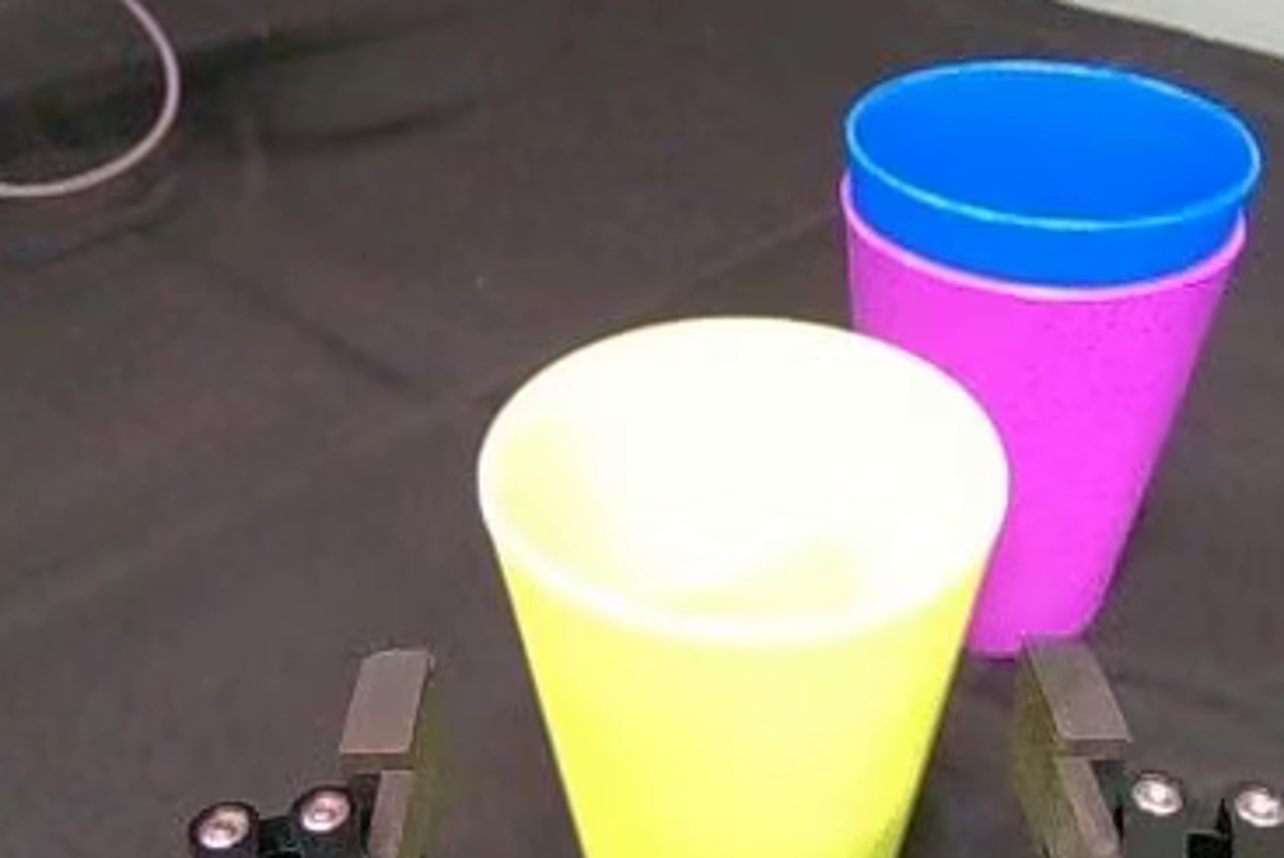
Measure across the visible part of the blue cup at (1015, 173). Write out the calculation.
Real size ≈ 6.0 cm
Opposite edges: (851, 173), (1257, 173)
Size in the image = 1257 − 851 = 406 px
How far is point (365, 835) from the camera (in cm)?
15.9
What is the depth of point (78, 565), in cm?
28.3
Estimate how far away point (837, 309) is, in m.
0.356
